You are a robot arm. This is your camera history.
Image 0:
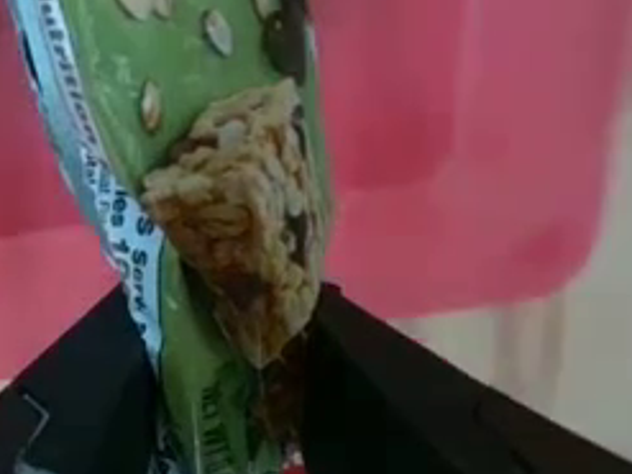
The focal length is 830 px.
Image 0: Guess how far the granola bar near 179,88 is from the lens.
Approximately 76 mm
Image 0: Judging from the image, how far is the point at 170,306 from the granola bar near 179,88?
Approximately 22 mm
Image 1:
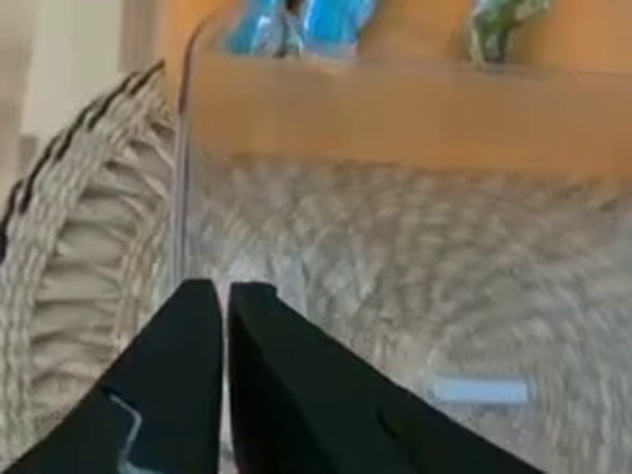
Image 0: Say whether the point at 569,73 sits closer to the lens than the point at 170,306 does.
No
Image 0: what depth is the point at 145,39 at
Approximately 73 mm
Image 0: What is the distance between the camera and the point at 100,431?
Approximately 65 mm
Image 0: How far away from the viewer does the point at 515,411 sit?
Approximately 76 mm
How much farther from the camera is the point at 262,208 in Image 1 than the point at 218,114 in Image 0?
303 mm
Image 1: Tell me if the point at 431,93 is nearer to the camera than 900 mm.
Yes
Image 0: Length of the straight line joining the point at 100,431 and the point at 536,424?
Approximately 36 mm
